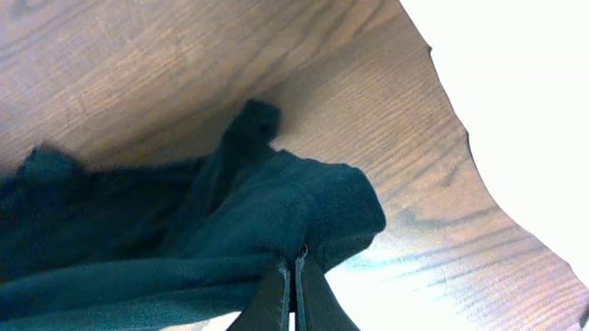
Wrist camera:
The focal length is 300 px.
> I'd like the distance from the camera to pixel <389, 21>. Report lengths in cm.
About 30.6 centimetres
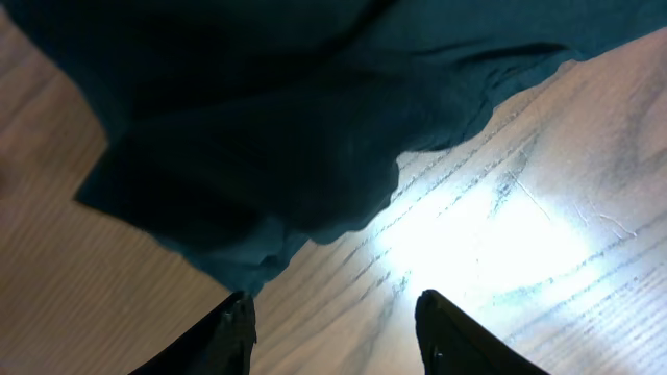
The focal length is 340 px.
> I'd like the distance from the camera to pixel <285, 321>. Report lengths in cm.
About 18.6 centimetres
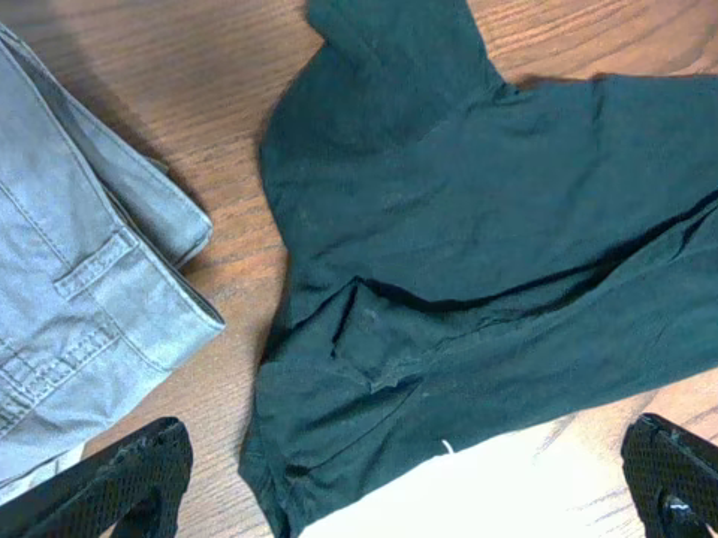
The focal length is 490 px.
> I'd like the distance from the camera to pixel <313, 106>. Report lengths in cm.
About 33.2 centimetres
